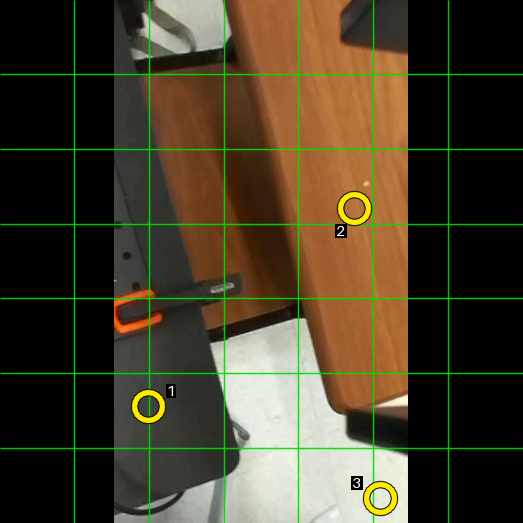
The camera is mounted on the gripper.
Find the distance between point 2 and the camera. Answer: About 59.5cm.
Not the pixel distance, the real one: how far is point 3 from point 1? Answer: About 104.4cm.
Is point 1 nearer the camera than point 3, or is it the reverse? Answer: Point 1.
